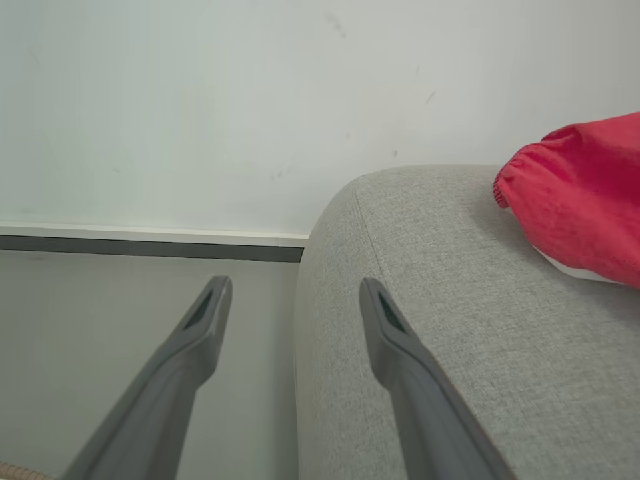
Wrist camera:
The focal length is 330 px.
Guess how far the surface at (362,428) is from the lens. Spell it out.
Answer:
Sixteen centimetres
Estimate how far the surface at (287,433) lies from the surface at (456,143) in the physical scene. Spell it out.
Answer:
Fifty-three centimetres
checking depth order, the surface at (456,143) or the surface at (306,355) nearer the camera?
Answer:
The surface at (306,355)
